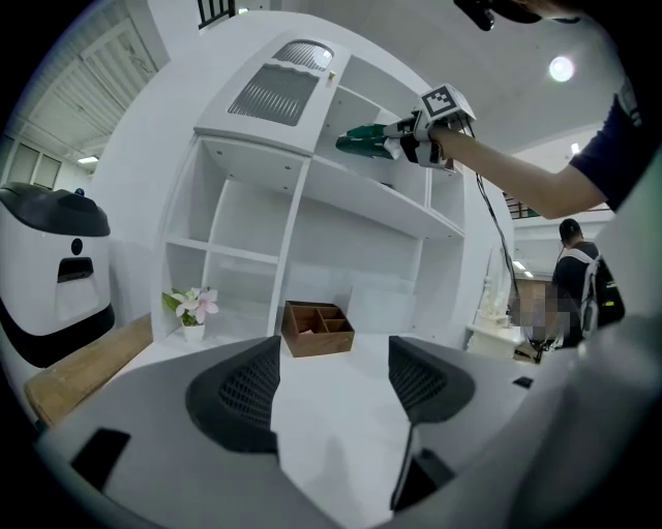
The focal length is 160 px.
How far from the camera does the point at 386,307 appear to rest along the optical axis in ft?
2.231

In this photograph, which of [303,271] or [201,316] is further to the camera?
[303,271]

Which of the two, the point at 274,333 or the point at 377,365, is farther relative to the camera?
the point at 274,333

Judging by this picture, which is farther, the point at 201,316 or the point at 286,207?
the point at 286,207

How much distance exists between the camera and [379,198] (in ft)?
1.520

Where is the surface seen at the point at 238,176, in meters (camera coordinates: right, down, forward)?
(-0.302, -0.280, 0.417)

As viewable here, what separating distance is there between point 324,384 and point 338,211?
1.992 ft

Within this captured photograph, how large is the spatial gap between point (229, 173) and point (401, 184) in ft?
2.107

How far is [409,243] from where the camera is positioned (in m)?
0.774

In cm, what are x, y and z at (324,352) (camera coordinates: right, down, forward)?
(-2.5, 26.1, 41.8)

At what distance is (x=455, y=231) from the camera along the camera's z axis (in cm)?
54.3

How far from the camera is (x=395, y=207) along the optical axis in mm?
494

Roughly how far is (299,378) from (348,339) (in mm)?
202

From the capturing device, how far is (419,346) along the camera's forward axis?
0.231ft

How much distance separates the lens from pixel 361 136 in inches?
13.08

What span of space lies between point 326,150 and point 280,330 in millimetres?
730

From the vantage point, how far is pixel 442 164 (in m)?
0.228

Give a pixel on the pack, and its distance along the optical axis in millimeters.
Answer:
[364, 143], 324 millimeters
